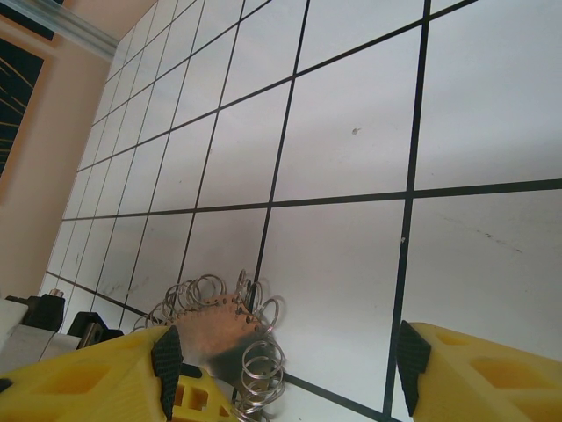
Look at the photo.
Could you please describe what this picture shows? A tilted view of a white tiled surface with dark grid lines, with yellow and black gripper fingers at the bottom edge and a cluster of silvery metal rings or coils around a flat brownish object near the lower left.
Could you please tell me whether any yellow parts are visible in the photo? Yes, there are.
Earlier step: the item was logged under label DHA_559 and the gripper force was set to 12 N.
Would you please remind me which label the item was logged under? DHA_559
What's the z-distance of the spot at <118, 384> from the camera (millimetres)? ~62 mm
